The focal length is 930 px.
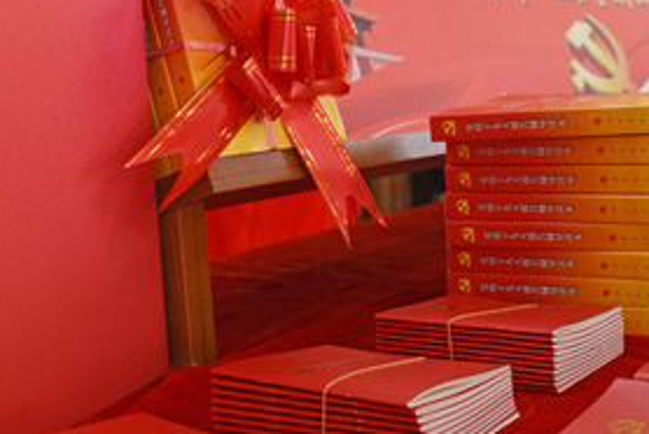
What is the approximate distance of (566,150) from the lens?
112 cm

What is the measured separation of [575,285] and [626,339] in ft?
0.29

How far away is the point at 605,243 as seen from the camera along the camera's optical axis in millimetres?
1107

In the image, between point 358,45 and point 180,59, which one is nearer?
point 180,59

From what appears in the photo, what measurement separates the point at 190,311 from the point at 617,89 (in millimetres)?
1553

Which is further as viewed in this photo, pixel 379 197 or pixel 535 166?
pixel 379 197

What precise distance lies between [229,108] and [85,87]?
6.1 inches

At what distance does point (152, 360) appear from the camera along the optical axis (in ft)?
3.65

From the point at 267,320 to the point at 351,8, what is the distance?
1.68 feet

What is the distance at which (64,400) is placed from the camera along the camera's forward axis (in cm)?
98

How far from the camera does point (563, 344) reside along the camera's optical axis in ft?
3.07

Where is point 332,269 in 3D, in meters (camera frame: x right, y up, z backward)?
(0.02, -0.09, -1.75)

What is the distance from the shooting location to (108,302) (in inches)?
41.0

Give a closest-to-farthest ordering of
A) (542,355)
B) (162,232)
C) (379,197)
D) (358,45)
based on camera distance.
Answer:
(542,355) < (162,232) < (358,45) < (379,197)

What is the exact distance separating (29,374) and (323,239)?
1.18m

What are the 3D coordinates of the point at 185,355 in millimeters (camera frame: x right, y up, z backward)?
(-156, -159, -1146)

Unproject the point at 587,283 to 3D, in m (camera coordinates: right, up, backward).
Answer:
(0.32, -0.08, -1.12)

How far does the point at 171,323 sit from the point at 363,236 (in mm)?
995

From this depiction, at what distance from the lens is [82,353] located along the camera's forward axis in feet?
3.30

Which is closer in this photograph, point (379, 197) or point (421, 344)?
point (421, 344)

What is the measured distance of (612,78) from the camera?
2.32 meters

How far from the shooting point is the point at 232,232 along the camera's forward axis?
2639 millimetres

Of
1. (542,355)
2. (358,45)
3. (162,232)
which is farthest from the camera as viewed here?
(358,45)
